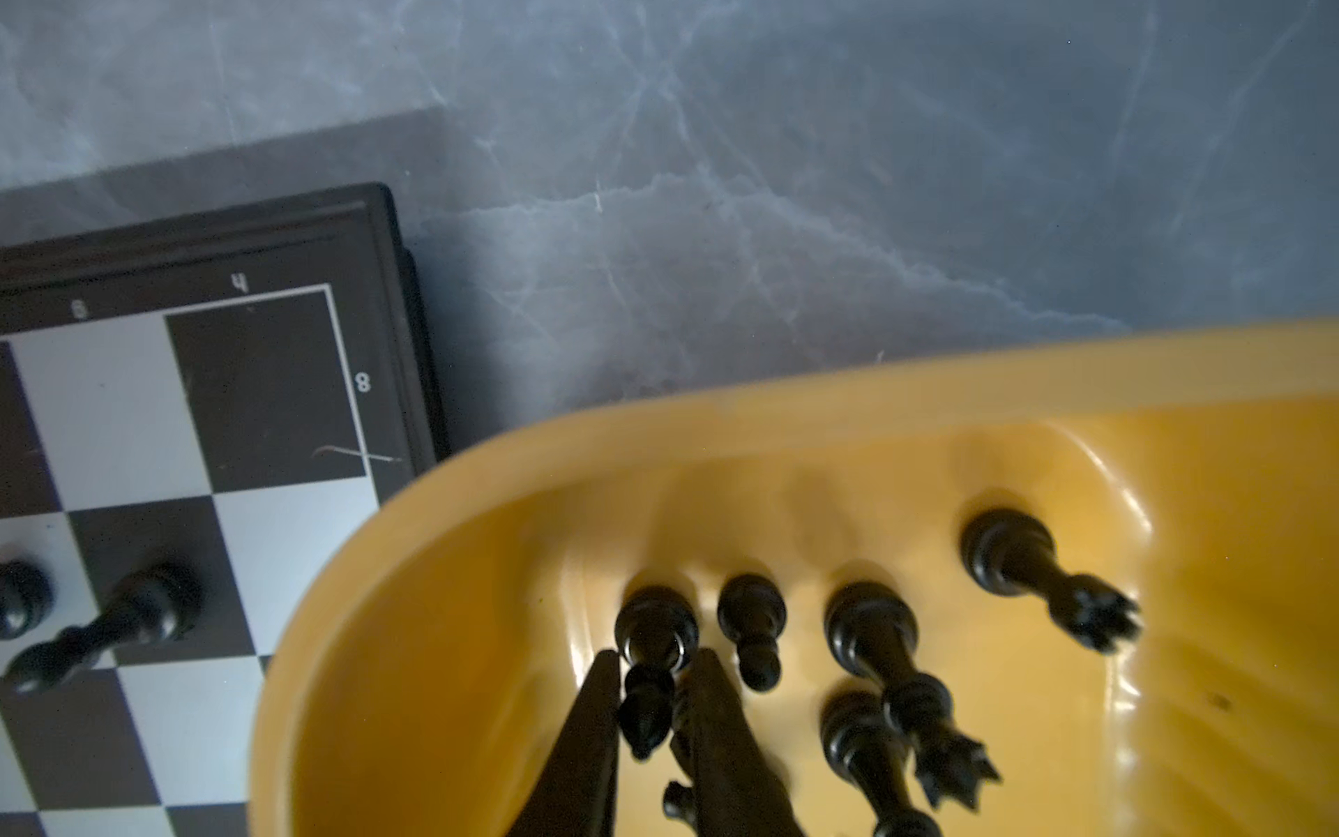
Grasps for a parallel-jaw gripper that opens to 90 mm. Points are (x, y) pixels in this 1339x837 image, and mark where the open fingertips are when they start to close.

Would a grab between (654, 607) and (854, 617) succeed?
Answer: No

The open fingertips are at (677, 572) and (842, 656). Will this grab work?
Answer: No

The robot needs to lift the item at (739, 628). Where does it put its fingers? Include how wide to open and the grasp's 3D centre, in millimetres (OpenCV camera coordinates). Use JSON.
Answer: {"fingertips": [[722, 700], [771, 520]], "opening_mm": 43, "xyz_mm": [21, 44, 107]}

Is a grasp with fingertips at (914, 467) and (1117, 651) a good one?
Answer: Yes

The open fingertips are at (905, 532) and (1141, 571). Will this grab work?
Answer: Yes

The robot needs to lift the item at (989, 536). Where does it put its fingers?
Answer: [[977, 637], [1059, 477]]

